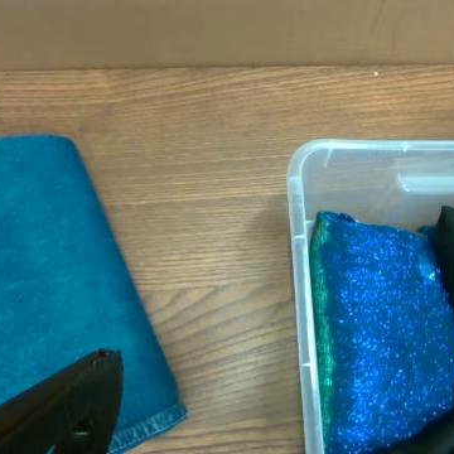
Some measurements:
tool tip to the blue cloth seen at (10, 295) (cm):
30.4
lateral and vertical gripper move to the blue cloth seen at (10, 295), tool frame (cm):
left 21.3, down 11.2
